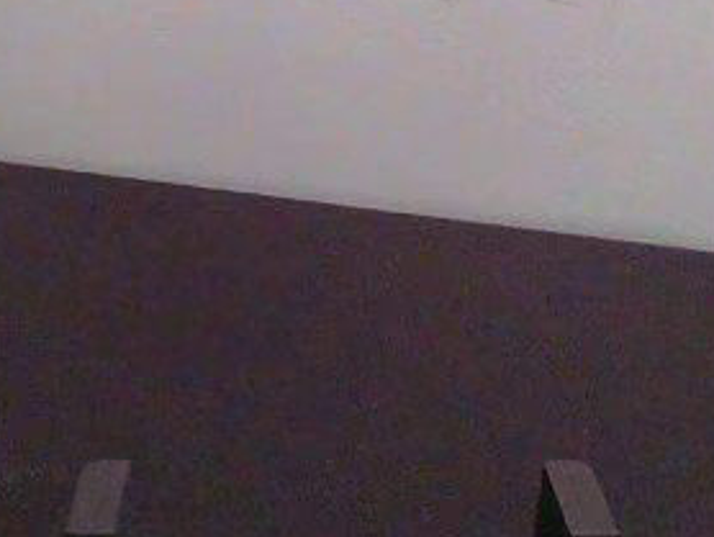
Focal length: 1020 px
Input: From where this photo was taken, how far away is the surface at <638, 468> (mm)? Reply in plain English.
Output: I'd estimate 317 millimeters.
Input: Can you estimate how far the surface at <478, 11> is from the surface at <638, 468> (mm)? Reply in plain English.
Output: Estimated: 167 millimeters.
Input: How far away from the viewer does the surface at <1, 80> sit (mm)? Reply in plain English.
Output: It's about 387 millimeters away.
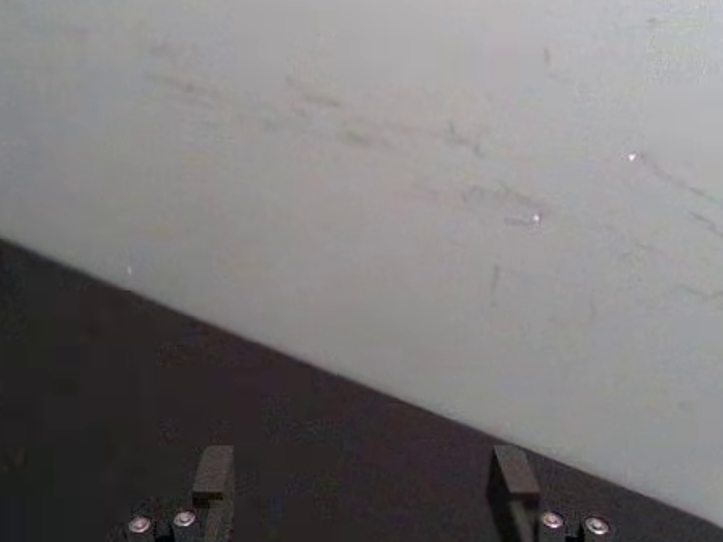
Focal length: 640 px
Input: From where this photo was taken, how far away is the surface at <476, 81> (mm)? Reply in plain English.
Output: I'd estimate 370 millimeters.
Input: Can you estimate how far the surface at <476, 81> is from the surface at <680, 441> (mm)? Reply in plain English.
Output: Estimated: 266 millimeters.
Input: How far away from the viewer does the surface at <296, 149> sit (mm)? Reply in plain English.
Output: It's about 411 millimeters away.
